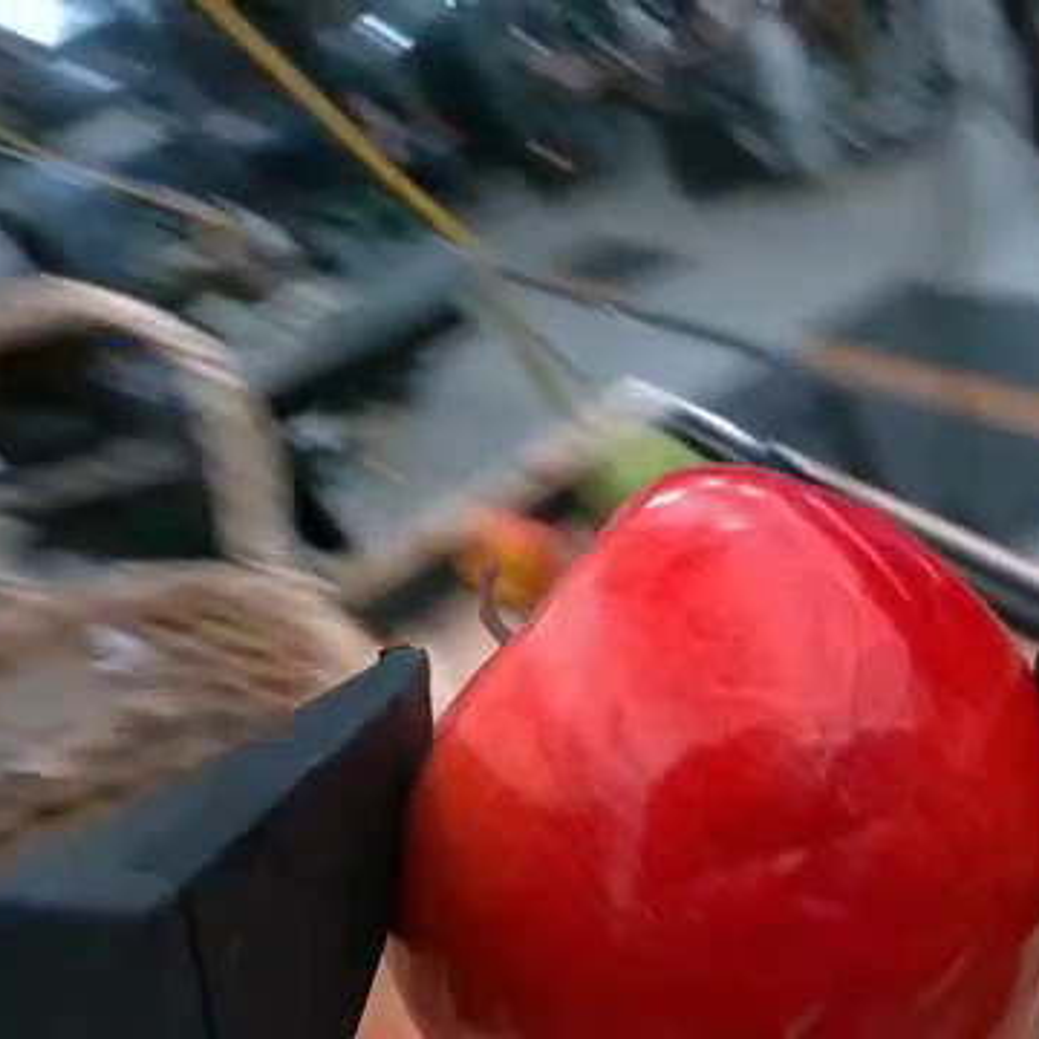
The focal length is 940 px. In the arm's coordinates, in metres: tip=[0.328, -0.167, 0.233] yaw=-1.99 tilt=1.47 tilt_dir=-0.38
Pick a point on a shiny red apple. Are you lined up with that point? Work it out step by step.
Shiny red apple: pixel (737, 754)
Going straight down, the gripper lands at: (747, 684)
Error right in the picture ≈ 0.001 m
Error up in the picture ≈ -0.028 m
Picture right, in the arm's axes = (cos(yaw), sin(yaw)) = (cos(-1.99), sin(-1.99)) = (-0.407, -0.913)
Picture up, in the arm's axes = (-sin(yaw), cos(yaw)) = (0.913, -0.407)
Move = error right · picture right + error up · picture up = 0.001 · (-0.407, -0.913) + (-0.028) · (0.913, -0.407) = (-0.026, 0.010) m
New position = tip + move = (0.328, -0.167) + (-0.026, 0.010) = (0.302, -0.157) m
Distance to move = √((-0.026)² + 0.010²) = 0.028 m
Lined up (within 0.02 m)? 0.028 ≥ 0.02, so no
